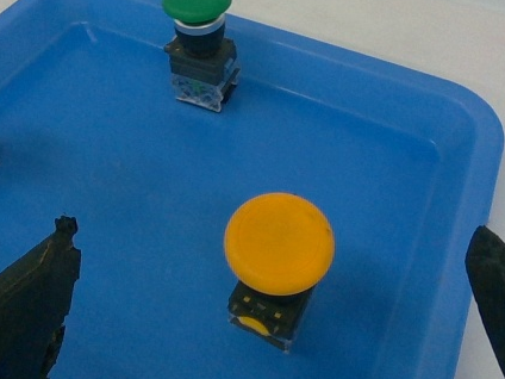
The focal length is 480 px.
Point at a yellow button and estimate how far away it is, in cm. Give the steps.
Location: (278, 237)
Endpoints: (224, 244), (334, 244)
Span in the image = 334 - 224 = 110 px
Real span ~ 3.7 cm
Depth = focal length * real span / span in the image = 480 * 3.7 / 110 = 16.1 cm
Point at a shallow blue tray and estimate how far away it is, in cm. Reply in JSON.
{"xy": [386, 144], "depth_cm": 28.2}
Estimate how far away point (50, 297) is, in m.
0.090
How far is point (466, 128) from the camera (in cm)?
25.7
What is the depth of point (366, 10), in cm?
37.1
